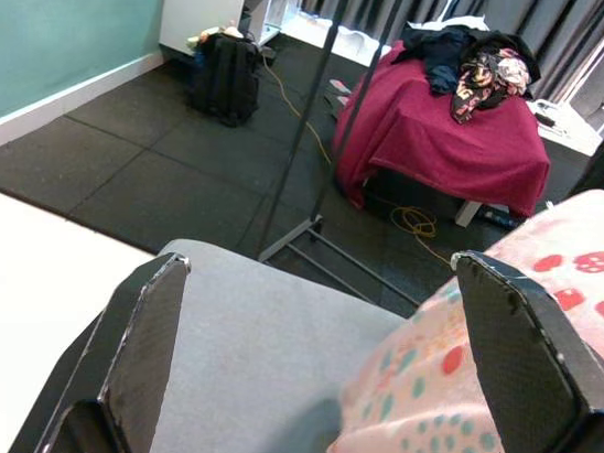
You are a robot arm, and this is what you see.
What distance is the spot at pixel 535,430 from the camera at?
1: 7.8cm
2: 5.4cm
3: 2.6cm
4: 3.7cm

1

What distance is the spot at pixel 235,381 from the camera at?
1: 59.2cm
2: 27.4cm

1

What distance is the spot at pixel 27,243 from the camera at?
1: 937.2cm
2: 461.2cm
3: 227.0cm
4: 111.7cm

4

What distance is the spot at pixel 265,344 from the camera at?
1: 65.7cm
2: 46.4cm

1

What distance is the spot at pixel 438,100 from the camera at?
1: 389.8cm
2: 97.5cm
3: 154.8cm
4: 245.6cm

3

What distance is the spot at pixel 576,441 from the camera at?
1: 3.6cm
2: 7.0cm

2

